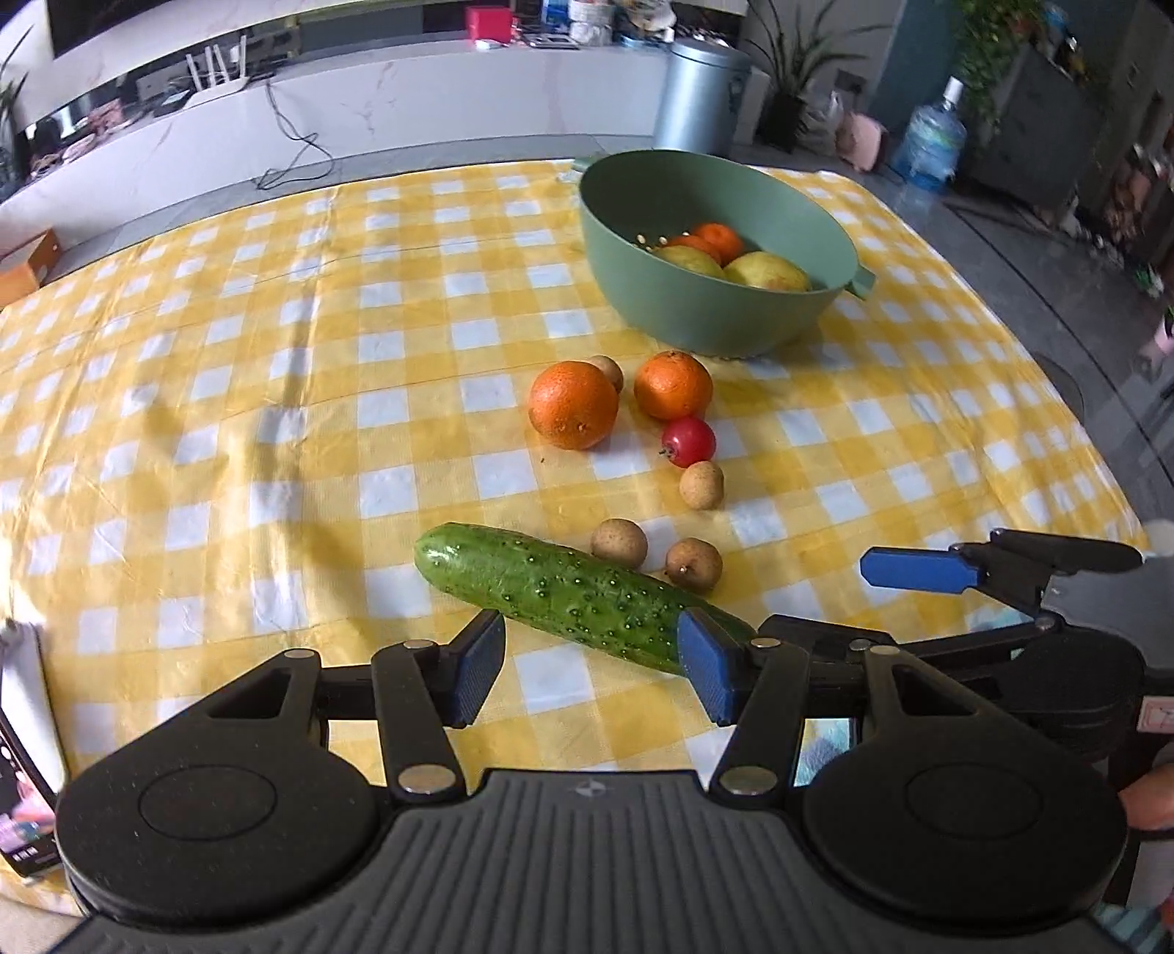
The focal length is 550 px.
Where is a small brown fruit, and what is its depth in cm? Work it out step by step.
Position in the image: (690, 561)
Edge pixels: (666, 555), (721, 574)
Apparent size = sqrt((721 - 666)**2 + (574 - 555)**2) = 58 px
Actual size ~ 2.8 cm
Depth = focal length * actual size / apparent size = 550 * 2.8 / 58 = 26.6 cm
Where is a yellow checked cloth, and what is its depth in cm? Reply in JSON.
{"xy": [242, 412], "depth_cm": 28.7}
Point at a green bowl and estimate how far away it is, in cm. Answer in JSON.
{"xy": [650, 194], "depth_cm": 39.2}
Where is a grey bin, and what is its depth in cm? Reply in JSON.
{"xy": [706, 78], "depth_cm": 121.5}
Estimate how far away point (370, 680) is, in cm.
9.4
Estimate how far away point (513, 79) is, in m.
1.30
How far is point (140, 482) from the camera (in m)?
0.25
